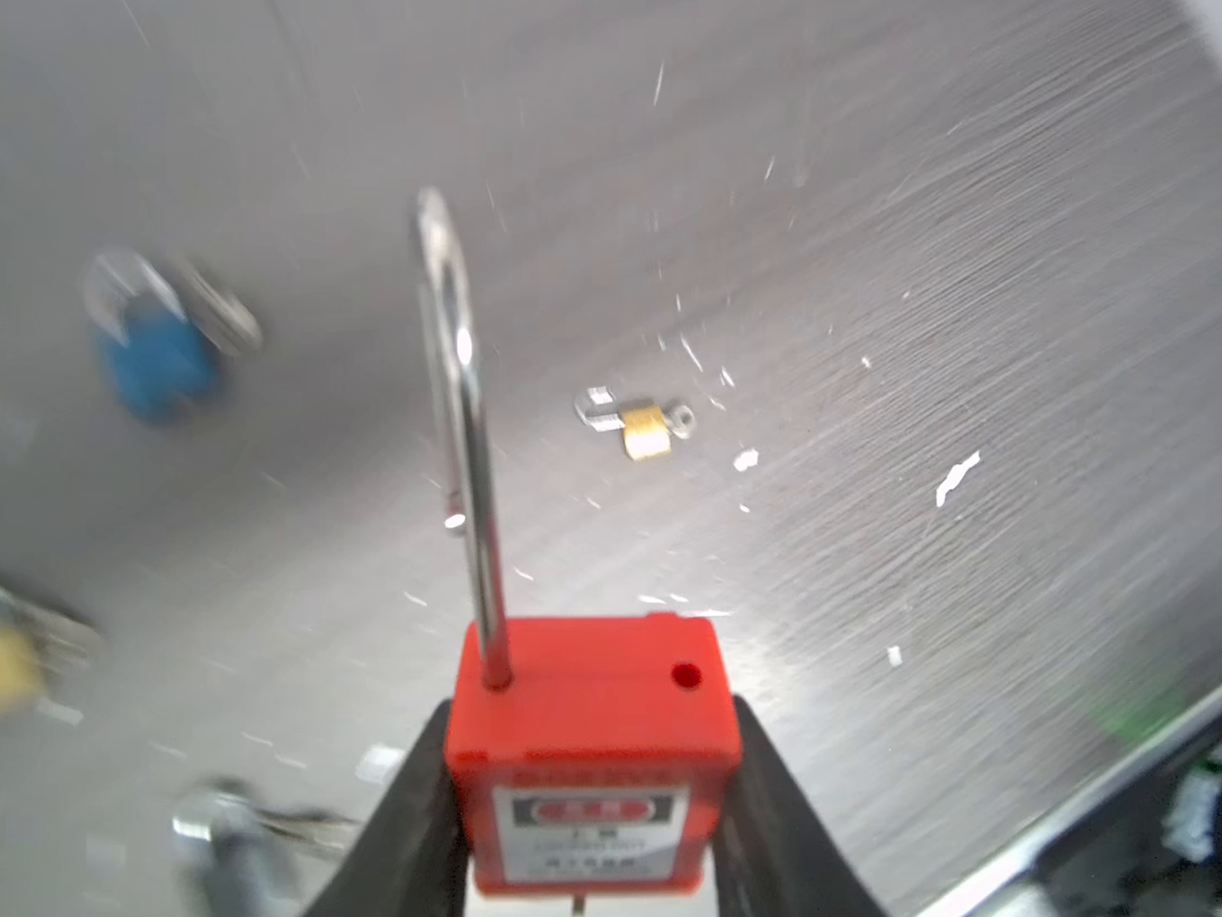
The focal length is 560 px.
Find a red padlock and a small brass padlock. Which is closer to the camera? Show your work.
Red padlock: at (591, 745), depth ~ 7.4 cm
Small brass padlock: at (646, 422), depth ~ 26.8 cm
Depths: 7.4 < 26.8
Closer: red padlock
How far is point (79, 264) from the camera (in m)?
0.262
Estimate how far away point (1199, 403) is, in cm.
30.7
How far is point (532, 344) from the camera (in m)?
0.277
